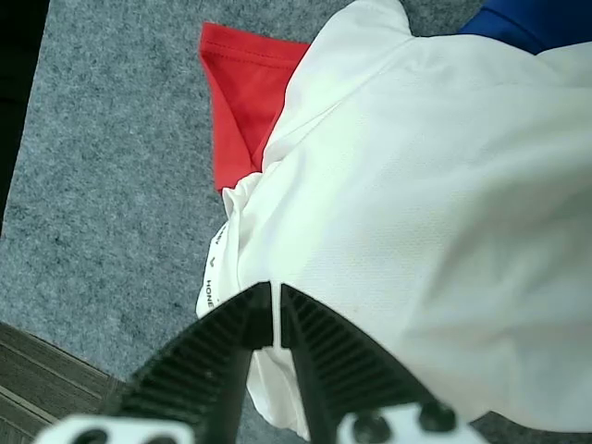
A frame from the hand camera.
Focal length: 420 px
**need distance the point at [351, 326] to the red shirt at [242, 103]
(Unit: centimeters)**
18.7

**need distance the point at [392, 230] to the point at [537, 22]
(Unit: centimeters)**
13.0

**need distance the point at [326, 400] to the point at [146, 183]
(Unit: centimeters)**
24.2

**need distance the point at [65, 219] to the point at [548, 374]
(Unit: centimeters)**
31.5

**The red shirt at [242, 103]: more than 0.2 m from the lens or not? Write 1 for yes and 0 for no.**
1

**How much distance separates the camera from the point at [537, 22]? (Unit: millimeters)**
198

